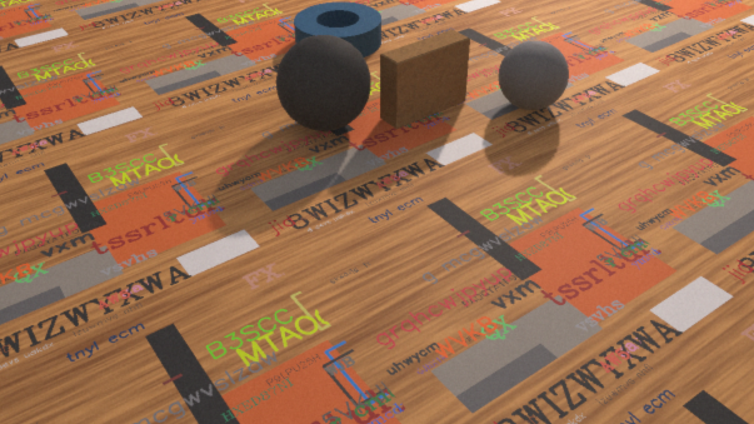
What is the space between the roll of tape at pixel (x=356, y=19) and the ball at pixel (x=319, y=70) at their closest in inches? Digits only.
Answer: 2
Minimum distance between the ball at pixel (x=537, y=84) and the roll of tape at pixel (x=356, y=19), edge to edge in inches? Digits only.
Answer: 4
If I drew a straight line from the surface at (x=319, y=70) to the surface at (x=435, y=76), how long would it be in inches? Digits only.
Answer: 3
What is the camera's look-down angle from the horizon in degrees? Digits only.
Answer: 38
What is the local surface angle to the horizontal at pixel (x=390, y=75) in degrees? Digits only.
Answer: 90
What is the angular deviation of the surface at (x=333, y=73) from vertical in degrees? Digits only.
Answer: 38
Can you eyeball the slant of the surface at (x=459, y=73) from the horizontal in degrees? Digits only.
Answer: 90
